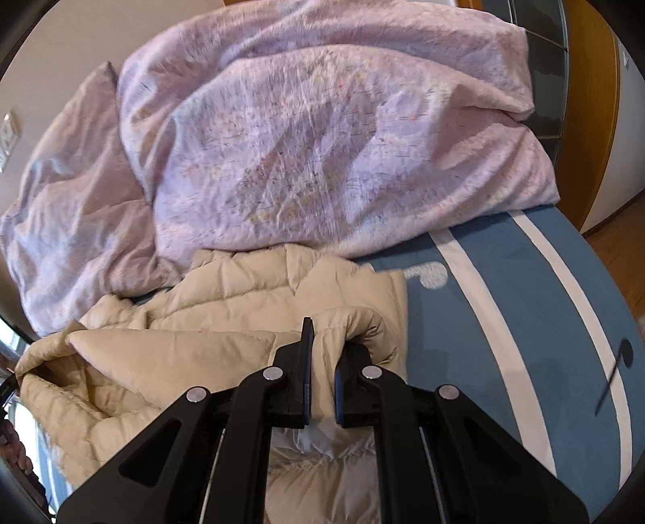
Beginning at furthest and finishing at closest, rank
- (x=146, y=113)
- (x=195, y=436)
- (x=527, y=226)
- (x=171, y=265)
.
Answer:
1. (x=171, y=265)
2. (x=527, y=226)
3. (x=146, y=113)
4. (x=195, y=436)

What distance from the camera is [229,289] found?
25.0 cm

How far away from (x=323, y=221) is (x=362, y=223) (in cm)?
4.1

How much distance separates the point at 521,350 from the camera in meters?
0.164

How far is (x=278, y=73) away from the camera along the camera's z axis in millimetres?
160

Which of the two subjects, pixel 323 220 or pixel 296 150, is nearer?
pixel 296 150

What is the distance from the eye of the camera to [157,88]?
0.164 m

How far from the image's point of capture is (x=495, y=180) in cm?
21.9

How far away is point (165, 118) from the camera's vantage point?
0.596ft

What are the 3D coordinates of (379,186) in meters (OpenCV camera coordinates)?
(0.053, -0.069, 0.216)

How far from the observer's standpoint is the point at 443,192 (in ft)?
0.731

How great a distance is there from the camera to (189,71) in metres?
0.167

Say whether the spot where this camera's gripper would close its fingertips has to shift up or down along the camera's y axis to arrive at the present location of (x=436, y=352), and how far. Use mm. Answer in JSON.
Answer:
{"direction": "down", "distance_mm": 43}

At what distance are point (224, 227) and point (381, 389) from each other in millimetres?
240

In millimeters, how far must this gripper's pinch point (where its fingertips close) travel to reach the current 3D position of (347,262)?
122

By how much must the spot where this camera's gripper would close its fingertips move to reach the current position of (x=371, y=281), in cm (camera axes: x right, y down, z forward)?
(4.3, -1.9, 8.6)

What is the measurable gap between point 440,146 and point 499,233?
14.7cm

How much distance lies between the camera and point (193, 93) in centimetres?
17.4

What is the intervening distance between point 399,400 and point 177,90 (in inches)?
11.71

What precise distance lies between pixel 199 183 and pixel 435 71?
0.828 ft

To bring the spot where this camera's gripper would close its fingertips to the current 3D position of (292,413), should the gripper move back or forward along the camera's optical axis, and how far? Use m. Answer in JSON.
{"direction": "back", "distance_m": 0.065}

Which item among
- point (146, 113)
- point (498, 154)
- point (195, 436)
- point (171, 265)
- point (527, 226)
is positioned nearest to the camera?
point (195, 436)

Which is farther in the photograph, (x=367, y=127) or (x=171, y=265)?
(x=171, y=265)

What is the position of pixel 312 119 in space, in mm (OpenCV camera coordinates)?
(-8, -117, 180)

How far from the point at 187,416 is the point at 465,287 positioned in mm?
250

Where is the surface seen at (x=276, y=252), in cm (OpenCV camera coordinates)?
(-4.9, -1.0, 26.5)
